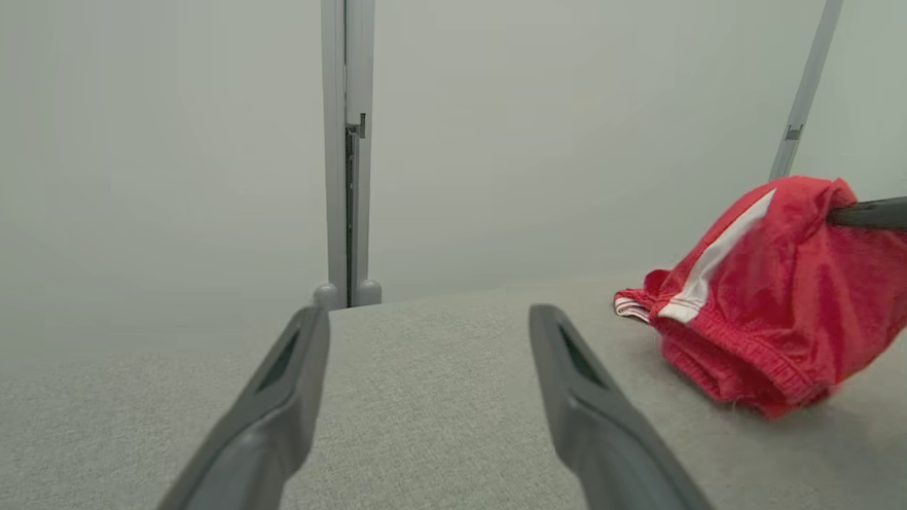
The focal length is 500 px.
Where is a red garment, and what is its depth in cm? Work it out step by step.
Position in the image: (781, 306)
Edge pixels: (729, 209), (860, 369)
Span in pixels = √((860 - 729)² + (369 - 209)²) = 207 px
Actual span ≈ 13.5 cm
Depth = focal length × actual span / span in pixels = 500 × 13.5 / 207 = 32.6 cm
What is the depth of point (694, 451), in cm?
30.7
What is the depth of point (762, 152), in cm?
112.2
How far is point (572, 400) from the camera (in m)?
0.080
